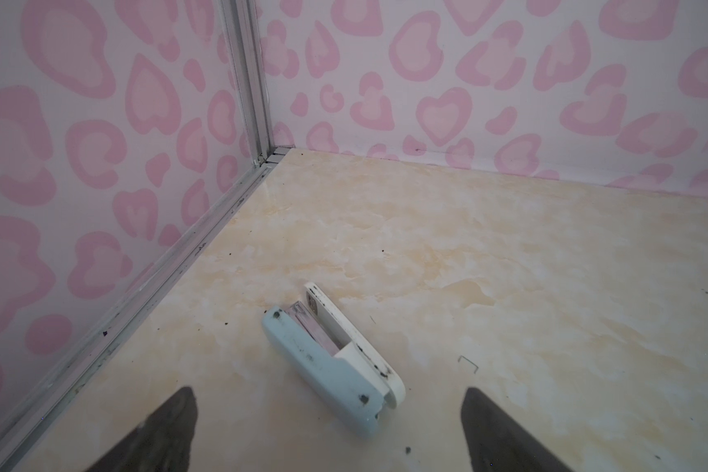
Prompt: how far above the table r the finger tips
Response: 0.098 m

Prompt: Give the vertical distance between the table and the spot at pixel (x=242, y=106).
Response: 0.056 m

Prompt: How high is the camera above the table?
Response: 0.199 m

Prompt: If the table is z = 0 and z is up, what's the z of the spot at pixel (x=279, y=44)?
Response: 0.130 m

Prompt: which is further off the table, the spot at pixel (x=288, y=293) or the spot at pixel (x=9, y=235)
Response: The spot at pixel (x=9, y=235)

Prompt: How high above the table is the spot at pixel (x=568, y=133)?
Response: 0.045 m

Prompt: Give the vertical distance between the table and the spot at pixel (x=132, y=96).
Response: 0.118 m

